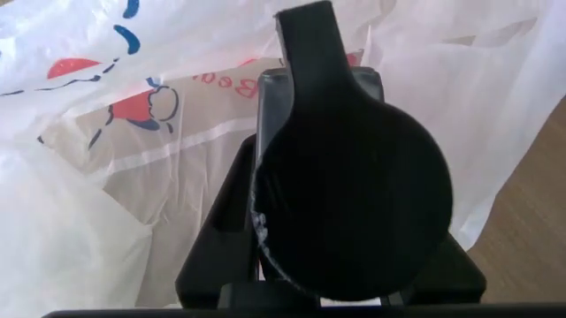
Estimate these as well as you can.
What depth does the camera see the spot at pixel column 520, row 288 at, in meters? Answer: 0.170 meters
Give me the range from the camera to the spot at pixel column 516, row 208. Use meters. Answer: 0.189 meters
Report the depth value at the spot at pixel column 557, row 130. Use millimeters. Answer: 213 millimeters
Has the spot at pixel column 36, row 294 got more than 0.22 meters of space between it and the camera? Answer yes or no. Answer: no
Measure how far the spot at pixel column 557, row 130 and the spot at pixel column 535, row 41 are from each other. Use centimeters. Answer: 7.1 centimeters
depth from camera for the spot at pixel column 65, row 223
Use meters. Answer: 0.150 meters
